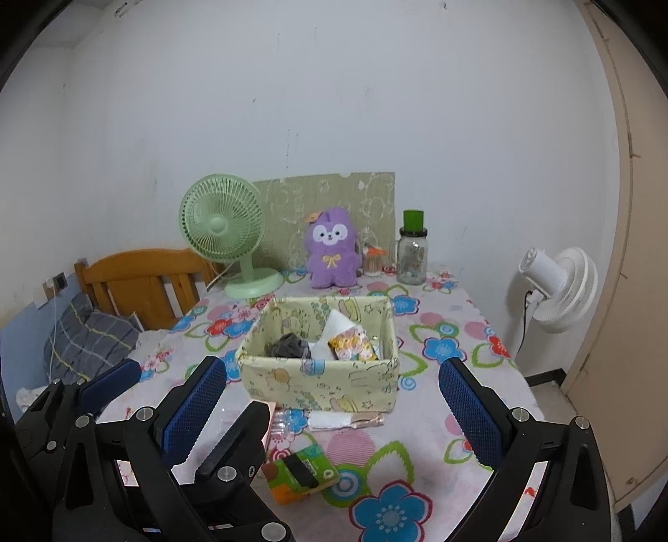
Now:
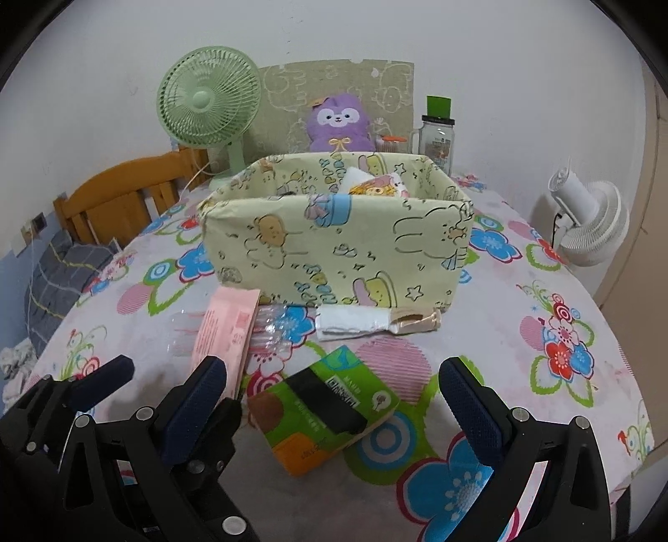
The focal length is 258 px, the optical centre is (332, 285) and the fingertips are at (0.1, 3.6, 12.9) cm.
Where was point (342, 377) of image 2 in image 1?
[310, 460]
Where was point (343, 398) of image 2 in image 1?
[309, 470]
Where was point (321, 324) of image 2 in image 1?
[311, 423]
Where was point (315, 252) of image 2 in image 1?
[306, 386]
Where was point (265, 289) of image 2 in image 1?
[278, 401]
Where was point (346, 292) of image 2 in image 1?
[326, 404]
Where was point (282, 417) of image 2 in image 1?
[277, 475]
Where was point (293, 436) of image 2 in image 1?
[281, 485]
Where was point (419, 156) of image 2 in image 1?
[384, 295]
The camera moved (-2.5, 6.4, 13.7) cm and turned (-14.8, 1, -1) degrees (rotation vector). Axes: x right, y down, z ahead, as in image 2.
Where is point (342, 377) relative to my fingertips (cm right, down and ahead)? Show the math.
Match in image 1: (310, 460)
Lens distortion: too large to triangulate
Depth ≈ 13.5 cm
Right of the camera ≈ 0.6 cm
Down from the camera ≈ 5.0 cm
From the fingertips = (right, down, depth) - fingertips = (0.6, 5.0, 13.5) - (0.1, 3.6, 12.9) = (0.5, 1.4, 0.6) cm
Would closing now pinch that exact spot? maybe
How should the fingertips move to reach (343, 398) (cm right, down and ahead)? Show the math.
Match in image 1: (309, 470)
Lens distortion: too large to triangulate
Depth ≈ 12.5 cm
Right of the camera ≈ 0.6 cm
Down from the camera ≈ 5.9 cm
From the fingertips = (right, down, depth) - fingertips = (0.6, 5.9, 12.5) - (0.1, 3.6, 12.9) = (0.5, 2.3, -0.4) cm
Would closing now pinch that exact spot? no
